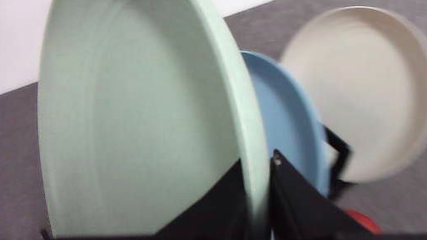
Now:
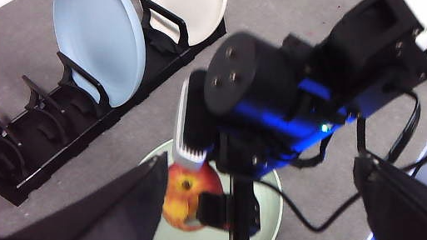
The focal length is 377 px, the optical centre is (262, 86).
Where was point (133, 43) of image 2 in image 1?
hidden
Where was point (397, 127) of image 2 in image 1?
out of view
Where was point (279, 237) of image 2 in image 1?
out of view
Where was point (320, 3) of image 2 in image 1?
out of view
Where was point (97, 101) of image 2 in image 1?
out of view
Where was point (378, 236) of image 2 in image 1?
on the gripper
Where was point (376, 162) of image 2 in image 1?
on the gripper
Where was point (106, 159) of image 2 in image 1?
out of view
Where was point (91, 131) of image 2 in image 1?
out of view
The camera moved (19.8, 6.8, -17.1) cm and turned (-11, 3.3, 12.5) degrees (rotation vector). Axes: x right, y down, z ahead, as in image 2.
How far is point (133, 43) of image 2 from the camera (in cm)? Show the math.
In image 1: hidden, so can't triangulate
Depth by eye ~ 50.4 cm
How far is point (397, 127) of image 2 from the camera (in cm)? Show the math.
In image 1: out of view, so can't triangulate
Depth by eye ~ 53.9 cm
